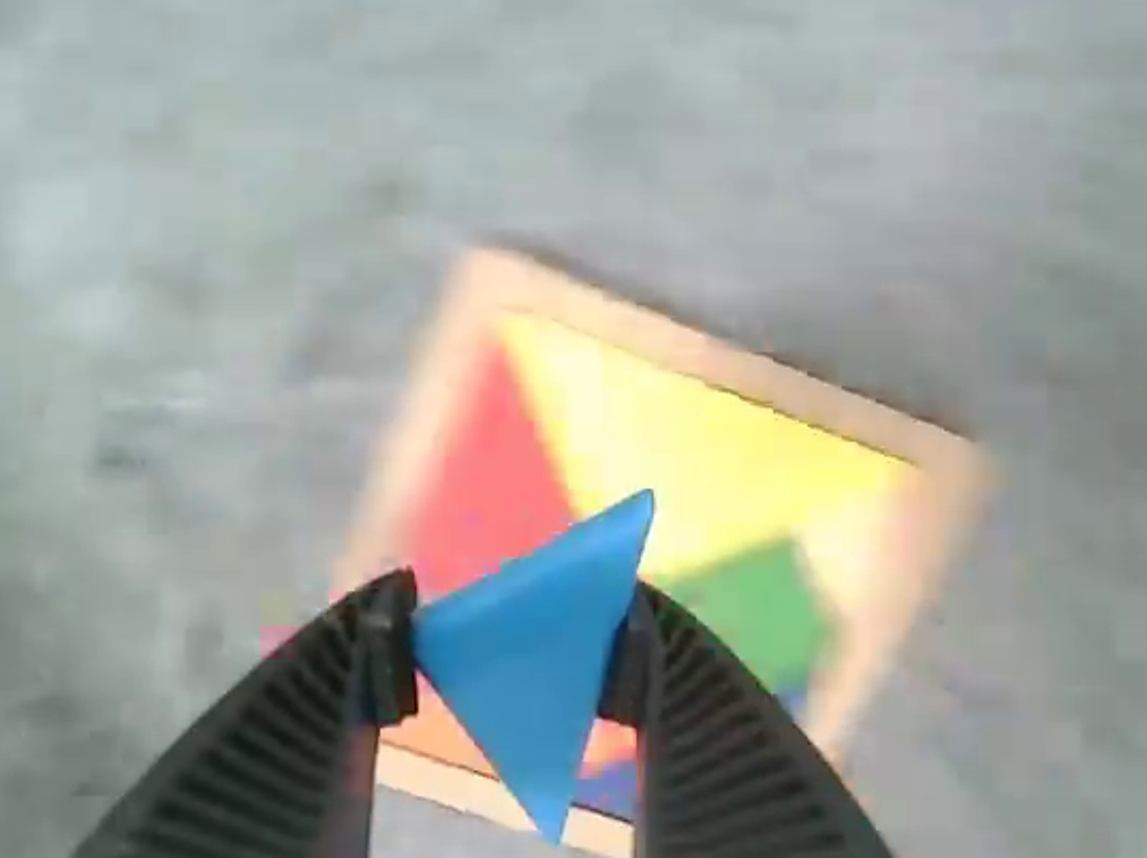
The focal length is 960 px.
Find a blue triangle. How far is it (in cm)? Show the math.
Pixel: (513, 647)
Edge pixels: (420, 612), (606, 667)
Apparent size = √((606 - 420)² + (667 - 612)²) = 194 px
True size ≈ 2.5 cm
Distance = focal length · true size / apparent size = 960 · 2.5 / 194 = 12.4 cm
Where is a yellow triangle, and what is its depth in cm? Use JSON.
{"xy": [740, 470], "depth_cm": 21.6}
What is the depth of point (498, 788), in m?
0.229
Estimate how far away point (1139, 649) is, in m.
0.229
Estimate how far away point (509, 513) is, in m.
0.214
